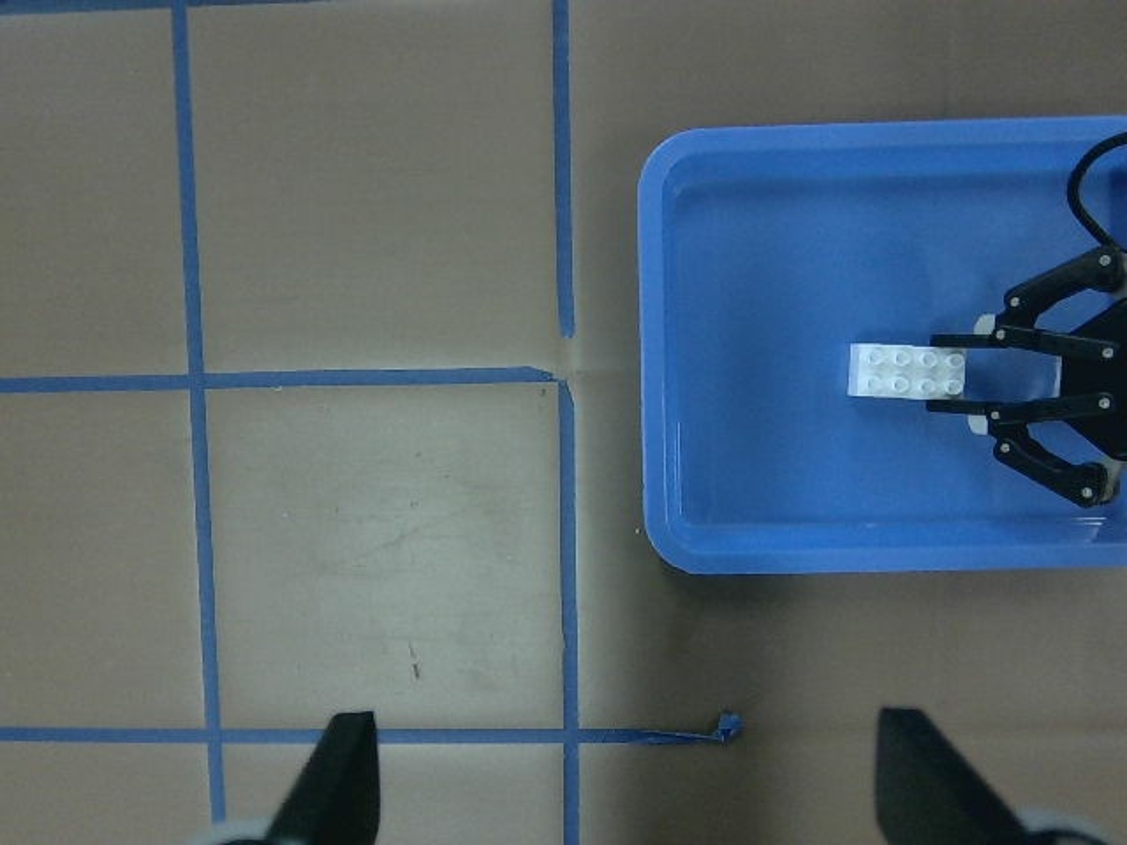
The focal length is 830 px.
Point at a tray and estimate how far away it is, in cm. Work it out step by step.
Pixel: (796, 245)
Opposite edges: (881, 123), (890, 568)
Span in the image = sqrt((890 - 881)^2 + (568 - 123)^2) = 445 px
Actual span: about 24.5 cm
Distance = focal length * actual span / span in the image = 830 * 24.5 / 445 = 45.7 cm
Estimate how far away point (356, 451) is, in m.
0.510
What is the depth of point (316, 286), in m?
0.504
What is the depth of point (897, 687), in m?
0.503
